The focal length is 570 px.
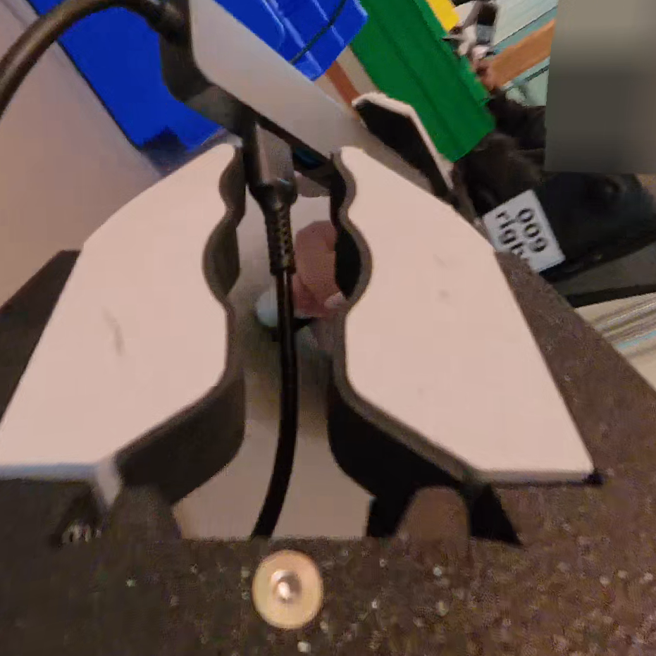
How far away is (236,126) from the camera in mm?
121

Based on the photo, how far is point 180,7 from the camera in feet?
0.339

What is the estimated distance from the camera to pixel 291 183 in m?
0.122

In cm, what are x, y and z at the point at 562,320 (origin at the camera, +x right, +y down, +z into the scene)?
(3.3, -0.3, 8.5)

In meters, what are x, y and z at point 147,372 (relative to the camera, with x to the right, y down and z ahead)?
(-0.023, 0.005, 0.075)

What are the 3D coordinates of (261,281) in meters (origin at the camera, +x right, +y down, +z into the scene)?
(-0.039, -0.030, 0.323)

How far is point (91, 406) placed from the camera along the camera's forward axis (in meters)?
0.071

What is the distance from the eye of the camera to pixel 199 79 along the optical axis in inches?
4.05

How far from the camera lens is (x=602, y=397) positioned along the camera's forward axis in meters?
0.076

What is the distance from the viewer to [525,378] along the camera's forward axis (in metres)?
0.078

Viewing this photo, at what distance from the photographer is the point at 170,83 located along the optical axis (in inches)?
4.27

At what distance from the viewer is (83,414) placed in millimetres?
70
